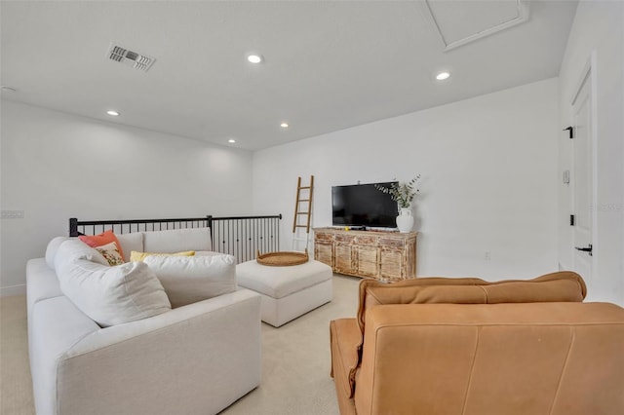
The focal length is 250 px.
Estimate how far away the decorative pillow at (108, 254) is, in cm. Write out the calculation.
Edge pixels: (105, 244), (116, 265)
Real size ≈ 22.5 cm
Apparent size = √((116 - 105)² + (265 - 244)²) = 24 px
Distance = focal length · real size / apparent size = 250 · 22.5 / 24 = 234.4 cm
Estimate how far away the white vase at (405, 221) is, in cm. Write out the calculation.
Edge pixels: (405, 207), (405, 232)
Real size ≈ 37.1 cm
Apparent size = 232 - 207 = 25 px
Distance = focal length · real size / apparent size = 250 · 37.1 / 25 = 371.0 cm
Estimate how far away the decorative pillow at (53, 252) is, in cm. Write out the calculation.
Edge pixels: (65, 236), (50, 267)
Real size ≈ 31.2 cm
Apparent size = √((65 - 50)² + (267 - 236)²) = 34 px
Distance = focal length · real size / apparent size = 250 · 31.2 / 34 = 229.4 cm
